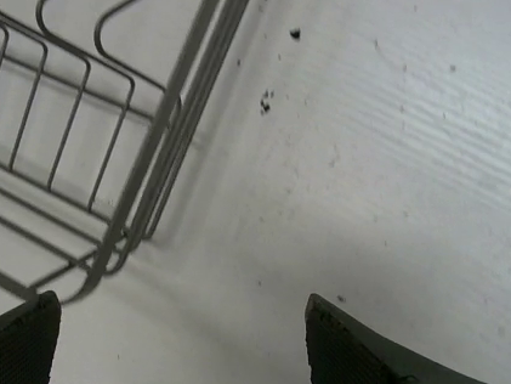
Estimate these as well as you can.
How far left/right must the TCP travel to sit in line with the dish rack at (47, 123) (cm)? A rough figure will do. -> Left: 10 centimeters.
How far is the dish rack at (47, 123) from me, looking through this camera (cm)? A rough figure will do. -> 31 centimeters.
